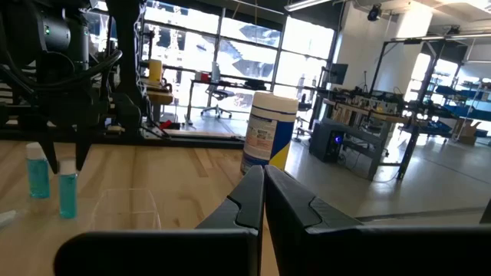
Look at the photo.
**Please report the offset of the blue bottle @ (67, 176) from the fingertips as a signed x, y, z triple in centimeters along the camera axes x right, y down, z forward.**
(-25.7, 3.9, 23.7)

